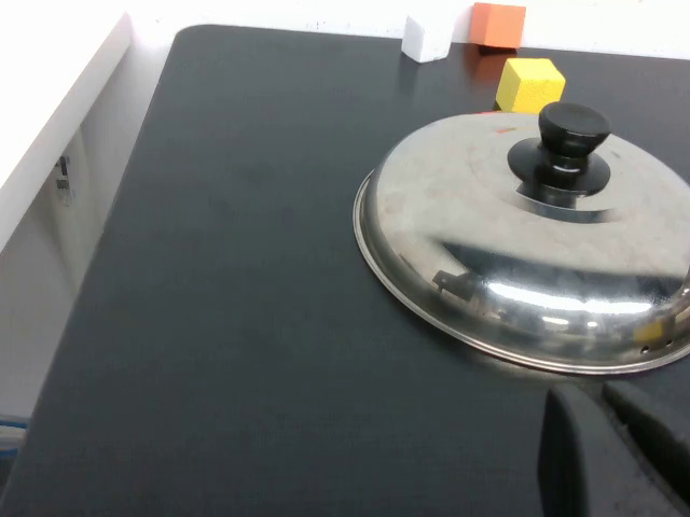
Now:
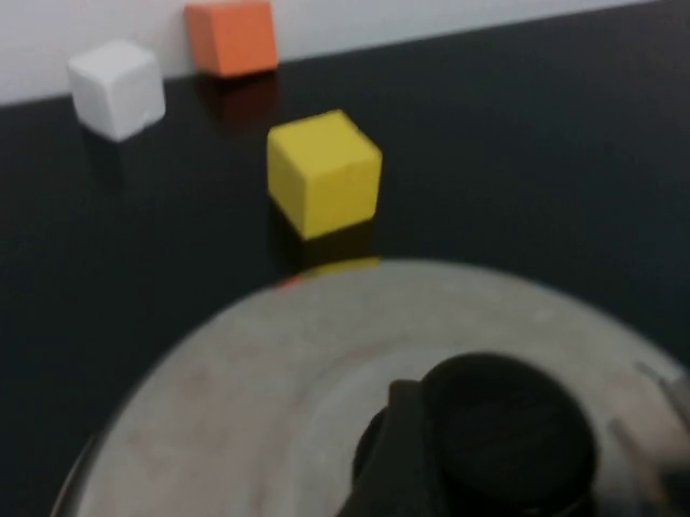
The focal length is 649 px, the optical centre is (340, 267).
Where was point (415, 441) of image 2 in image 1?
on the gripper
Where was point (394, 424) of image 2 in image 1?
on the gripper
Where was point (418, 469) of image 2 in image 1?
on the gripper
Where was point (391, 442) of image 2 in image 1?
on the gripper
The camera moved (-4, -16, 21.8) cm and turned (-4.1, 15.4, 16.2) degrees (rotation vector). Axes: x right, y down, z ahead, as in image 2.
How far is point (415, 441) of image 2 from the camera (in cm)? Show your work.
In image 1: it moves with the camera, so can't triangulate
Depth ≈ 8.8 cm
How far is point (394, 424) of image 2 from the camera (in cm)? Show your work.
In image 1: it moves with the camera, so can't triangulate
Depth ≈ 9.4 cm
